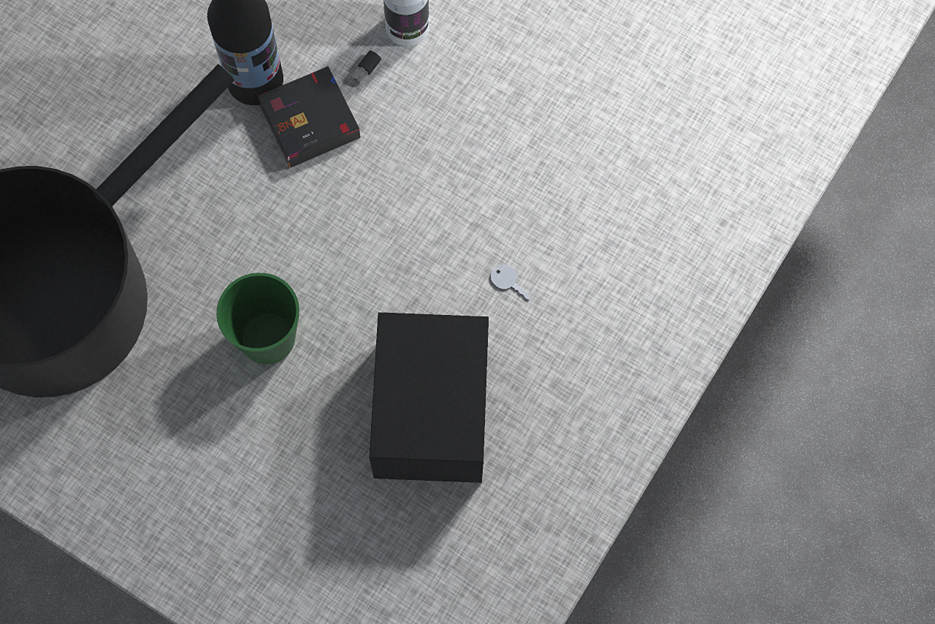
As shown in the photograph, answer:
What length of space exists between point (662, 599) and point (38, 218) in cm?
108.5

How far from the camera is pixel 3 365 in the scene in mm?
1432

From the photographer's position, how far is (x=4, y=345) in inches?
61.17

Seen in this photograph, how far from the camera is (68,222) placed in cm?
159.6

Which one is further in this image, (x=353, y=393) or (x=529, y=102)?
(x=529, y=102)

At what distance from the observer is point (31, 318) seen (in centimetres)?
156.3

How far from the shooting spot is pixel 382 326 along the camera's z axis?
1.474 metres

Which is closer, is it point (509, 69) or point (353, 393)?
point (353, 393)

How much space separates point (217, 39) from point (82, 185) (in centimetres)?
19.3

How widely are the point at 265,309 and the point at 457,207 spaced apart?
22.3 cm

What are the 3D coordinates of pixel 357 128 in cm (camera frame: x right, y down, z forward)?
(-11.3, -18.8, 160.8)

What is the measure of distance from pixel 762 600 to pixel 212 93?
117.3cm

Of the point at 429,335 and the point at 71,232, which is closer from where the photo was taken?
the point at 429,335

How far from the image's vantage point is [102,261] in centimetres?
158.2

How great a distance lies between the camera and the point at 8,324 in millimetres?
1561

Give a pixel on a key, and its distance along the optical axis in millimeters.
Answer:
(507, 279), 1581 millimeters

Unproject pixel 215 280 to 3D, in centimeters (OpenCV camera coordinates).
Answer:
(-25.4, -3.1, 158.1)

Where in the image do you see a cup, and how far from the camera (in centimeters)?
(259, 316), 156.5 centimeters

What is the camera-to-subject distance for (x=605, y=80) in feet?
5.433
